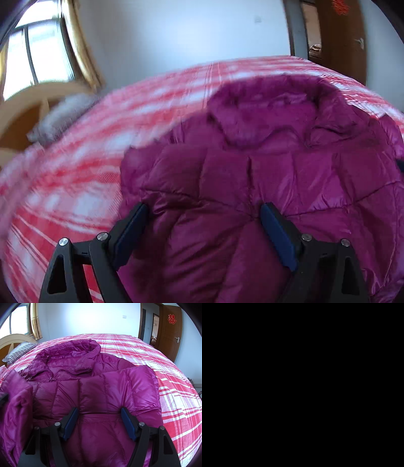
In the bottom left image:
Can you tell if the point at 74,366 is more than 0.067 m away from the camera? Answer in JSON.
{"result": true}
Give the depth of the point at 73,331 relative to the camera. Use m. A rough figure will do. Answer in JSON.
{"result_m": 1.41}
I want to know how far the point at 69,409 is from the camera. Use m. A rough figure will do. Answer in JSON.
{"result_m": 0.10}
what is distance of the point at 100,437 to the camera
Use m. A rough figure will do. Answer in JSON.
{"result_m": 0.07}
